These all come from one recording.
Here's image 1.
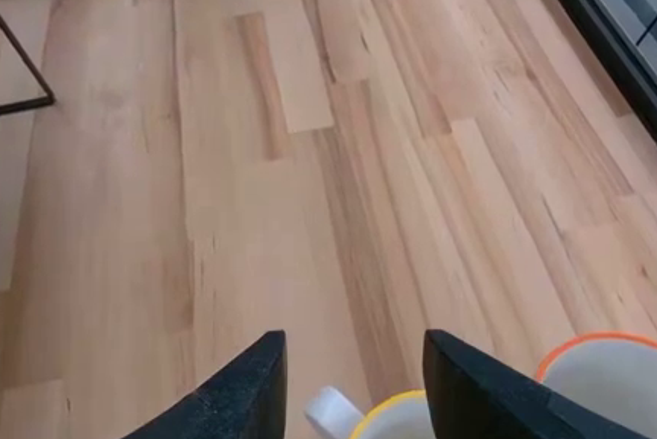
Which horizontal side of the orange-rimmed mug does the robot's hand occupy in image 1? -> left
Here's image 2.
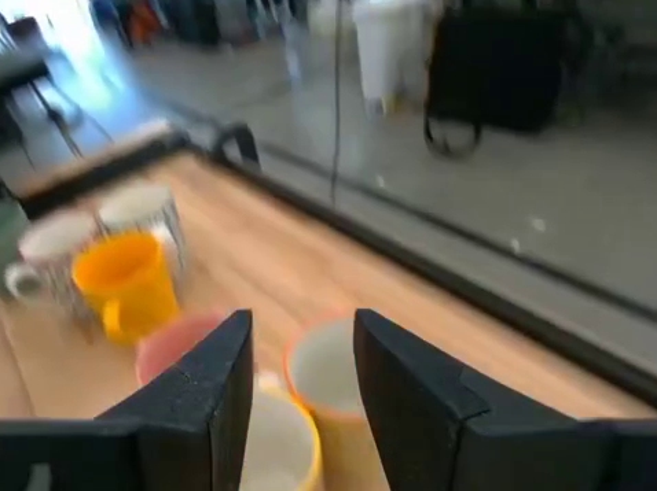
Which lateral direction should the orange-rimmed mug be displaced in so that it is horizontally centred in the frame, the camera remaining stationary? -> right
